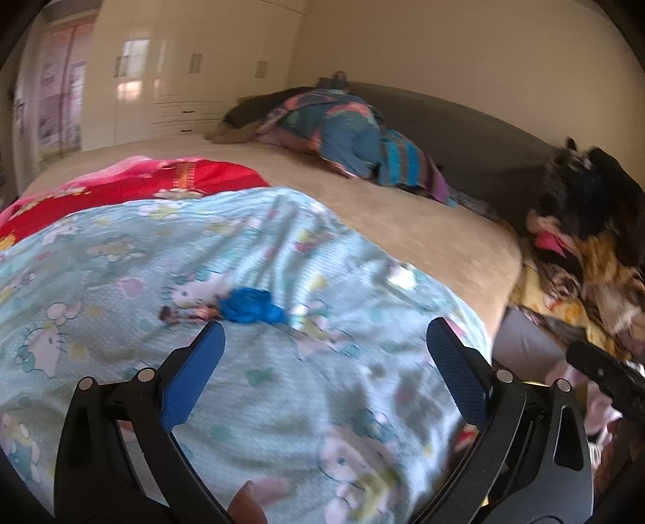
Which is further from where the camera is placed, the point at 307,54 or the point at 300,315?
the point at 307,54

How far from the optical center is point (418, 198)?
1.01 metres

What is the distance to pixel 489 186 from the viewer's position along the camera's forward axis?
1.20 metres

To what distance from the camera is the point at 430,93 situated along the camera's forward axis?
147.7cm

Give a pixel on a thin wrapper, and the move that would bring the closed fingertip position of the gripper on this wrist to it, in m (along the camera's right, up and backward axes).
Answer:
(190, 312), offset (-0.155, -0.031, -0.126)

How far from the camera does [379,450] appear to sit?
0.17m

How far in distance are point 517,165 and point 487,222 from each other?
0.49 m

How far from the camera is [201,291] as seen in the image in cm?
29.4

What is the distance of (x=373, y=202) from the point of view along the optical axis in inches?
32.58

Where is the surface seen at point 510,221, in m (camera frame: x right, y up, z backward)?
(1.117, 0.209, -1.150)

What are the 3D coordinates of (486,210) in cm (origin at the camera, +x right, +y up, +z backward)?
(89.8, 25.5, -112.6)

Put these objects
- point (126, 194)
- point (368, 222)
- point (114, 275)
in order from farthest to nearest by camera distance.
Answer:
point (368, 222) → point (126, 194) → point (114, 275)

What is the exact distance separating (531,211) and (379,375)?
1.37 meters

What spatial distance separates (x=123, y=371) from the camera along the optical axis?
16.8 centimetres

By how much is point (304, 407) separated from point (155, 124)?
273.1cm

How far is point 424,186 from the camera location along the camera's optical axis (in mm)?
1018

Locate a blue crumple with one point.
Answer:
(252,308)

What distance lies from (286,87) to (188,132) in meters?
1.32

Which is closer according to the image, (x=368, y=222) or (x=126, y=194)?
(x=126, y=194)
